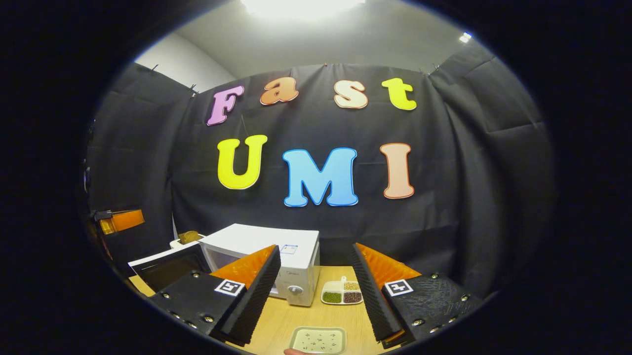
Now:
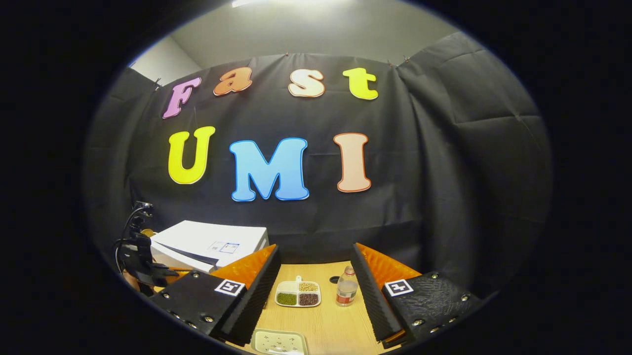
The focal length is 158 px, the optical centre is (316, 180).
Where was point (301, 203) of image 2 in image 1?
[350, 208]
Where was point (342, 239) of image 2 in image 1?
[386, 242]
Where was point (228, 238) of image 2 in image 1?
[282, 240]
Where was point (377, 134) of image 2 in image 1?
[419, 143]
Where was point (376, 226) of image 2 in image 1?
[418, 230]
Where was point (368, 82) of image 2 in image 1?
[406, 92]
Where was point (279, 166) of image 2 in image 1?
[331, 174]
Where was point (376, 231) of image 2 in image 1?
[417, 235]
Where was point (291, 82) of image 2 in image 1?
[336, 93]
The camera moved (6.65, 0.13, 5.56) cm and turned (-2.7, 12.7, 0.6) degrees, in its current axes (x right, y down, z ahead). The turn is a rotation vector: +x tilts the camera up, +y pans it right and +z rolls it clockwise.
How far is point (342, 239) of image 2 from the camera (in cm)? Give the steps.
In image 1: (386, 242)
Lens distortion: too large to triangulate
Estimated depth: about 65.0 cm
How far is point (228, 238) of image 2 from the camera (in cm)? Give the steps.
In image 1: (282, 240)
Lens distortion: too large to triangulate
Estimated depth: about 42.7 cm
